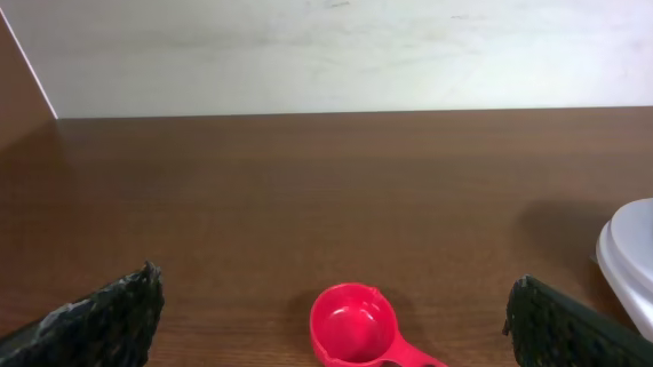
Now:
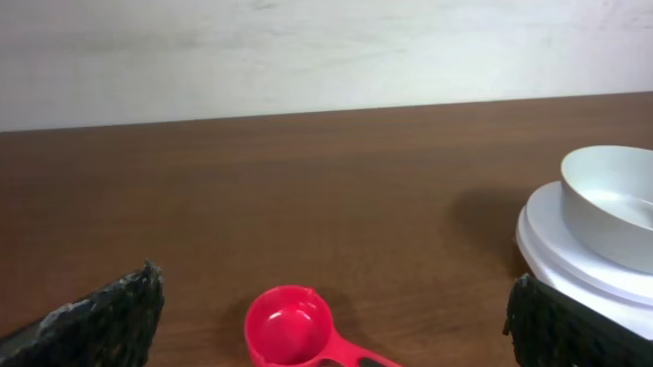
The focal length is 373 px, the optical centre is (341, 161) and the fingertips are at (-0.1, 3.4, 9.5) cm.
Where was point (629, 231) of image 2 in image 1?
out of view
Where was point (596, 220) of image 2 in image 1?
out of view
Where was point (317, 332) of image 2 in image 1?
[380, 332]
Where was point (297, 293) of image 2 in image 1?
[362, 291]
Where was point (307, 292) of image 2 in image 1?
[371, 291]
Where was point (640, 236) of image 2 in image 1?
out of view
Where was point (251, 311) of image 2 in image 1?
[315, 305]
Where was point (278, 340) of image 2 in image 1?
[342, 337]
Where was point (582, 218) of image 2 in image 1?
out of view
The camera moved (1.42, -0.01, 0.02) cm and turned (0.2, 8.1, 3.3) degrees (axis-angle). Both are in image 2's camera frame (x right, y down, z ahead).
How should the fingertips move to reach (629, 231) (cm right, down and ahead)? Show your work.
Same point in image 1: out of view, so can't triangulate
Estimated depth ≈ 24.2 cm
Right of the camera ≈ 19.0 cm
Down from the camera ≈ 4.6 cm
Offset = (right, down, depth) - fingertips = (19.0, 4.6, 24.2) - (-0.1, 3.4, 9.5) = (19.1, 1.2, 14.7) cm
Between the fingers? no
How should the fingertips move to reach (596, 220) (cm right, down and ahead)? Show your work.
Same point in image 1: out of view, so can't triangulate
Estimated depth ≈ 25.9 cm
Right of the camera ≈ 17.9 cm
Down from the camera ≈ 4.1 cm
Offset = (right, down, depth) - fingertips = (17.9, 4.1, 25.9) - (-0.1, 3.4, 9.5) = (18.0, 0.7, 16.4) cm
Between the fingers? no
